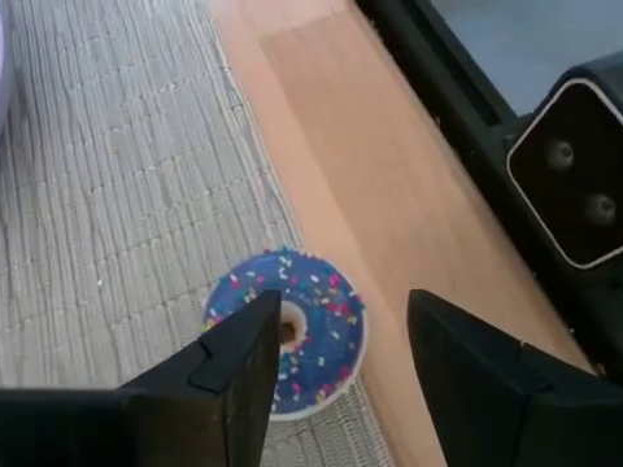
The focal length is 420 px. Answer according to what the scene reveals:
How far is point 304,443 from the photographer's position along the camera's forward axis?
12.6 cm

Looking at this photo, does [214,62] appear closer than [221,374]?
No

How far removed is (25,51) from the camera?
205 millimetres

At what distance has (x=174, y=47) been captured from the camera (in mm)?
201

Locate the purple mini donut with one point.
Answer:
(286,330)

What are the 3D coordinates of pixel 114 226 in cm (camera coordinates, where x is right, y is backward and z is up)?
(-7.6, -16.1, 0.3)

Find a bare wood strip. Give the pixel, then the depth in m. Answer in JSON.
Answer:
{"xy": [370, 170], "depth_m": 0.165}

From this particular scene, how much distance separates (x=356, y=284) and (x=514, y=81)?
10.9 centimetres

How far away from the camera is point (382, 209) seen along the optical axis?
0.158 m

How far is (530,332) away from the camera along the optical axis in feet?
0.445

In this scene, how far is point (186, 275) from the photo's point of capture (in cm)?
15.1

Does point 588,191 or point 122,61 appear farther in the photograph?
point 122,61

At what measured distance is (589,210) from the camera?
11.0 cm

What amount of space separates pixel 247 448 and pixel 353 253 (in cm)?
8.7

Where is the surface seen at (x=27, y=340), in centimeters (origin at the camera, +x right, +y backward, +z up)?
(-9.9, -14.4, -3.7)

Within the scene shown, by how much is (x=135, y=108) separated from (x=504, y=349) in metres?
0.176

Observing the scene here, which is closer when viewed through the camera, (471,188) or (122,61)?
(471,188)

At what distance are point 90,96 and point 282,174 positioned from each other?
100 mm

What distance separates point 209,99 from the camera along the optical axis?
0.185m
